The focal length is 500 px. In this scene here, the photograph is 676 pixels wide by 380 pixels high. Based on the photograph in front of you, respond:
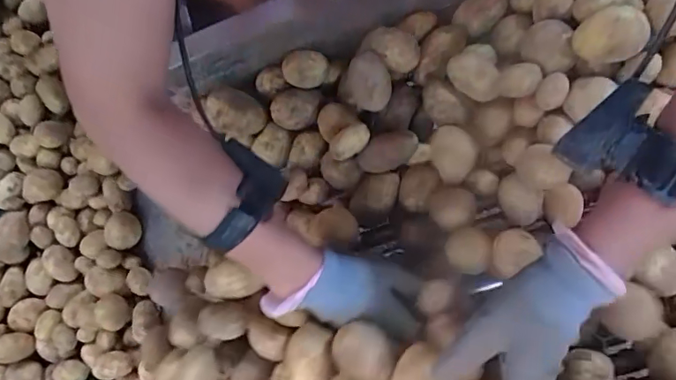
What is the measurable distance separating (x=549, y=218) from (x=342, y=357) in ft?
0.753

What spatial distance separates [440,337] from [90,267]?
495 mm

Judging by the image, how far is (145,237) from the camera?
684 mm

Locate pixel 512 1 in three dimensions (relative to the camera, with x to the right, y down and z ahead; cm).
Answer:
(17.5, -18.9, 49.7)

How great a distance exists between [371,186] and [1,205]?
58.5 cm

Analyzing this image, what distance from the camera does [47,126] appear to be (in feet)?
2.392

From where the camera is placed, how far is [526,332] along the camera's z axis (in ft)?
1.139

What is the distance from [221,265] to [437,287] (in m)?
0.204

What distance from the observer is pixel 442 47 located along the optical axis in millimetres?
506

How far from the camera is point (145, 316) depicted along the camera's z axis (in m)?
0.645

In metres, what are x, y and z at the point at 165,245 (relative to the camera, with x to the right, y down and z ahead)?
(-0.228, 0.073, 0.655)

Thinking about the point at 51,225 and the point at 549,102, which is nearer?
the point at 549,102

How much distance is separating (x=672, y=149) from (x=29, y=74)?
0.834 m

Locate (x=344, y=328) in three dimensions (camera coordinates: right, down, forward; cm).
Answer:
(0.6, 11.8, 42.2)

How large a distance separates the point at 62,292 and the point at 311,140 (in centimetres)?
45.2

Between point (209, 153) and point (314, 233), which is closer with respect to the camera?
point (209, 153)

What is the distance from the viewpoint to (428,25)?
516 millimetres

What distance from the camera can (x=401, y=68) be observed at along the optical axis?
1.581 ft

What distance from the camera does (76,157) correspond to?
0.726 m

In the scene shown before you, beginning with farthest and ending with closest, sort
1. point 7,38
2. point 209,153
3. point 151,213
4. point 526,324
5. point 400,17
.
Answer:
point 7,38
point 151,213
point 400,17
point 209,153
point 526,324

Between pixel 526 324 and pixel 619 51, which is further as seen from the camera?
pixel 619 51

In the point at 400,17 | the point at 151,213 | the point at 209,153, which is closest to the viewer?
the point at 209,153

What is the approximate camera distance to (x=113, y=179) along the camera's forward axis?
67.6cm
